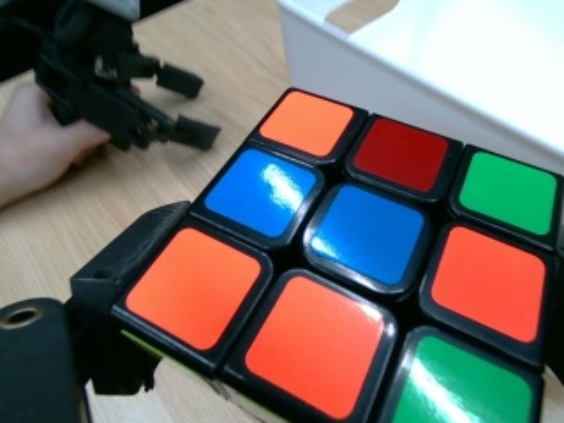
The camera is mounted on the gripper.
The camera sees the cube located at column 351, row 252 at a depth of 0.07 metres.
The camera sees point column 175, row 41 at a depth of 0.46 metres.
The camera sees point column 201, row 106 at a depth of 0.38 metres.
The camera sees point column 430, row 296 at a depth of 0.06 metres.
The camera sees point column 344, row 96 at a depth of 0.18 metres.
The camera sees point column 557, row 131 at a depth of 0.28 metres.
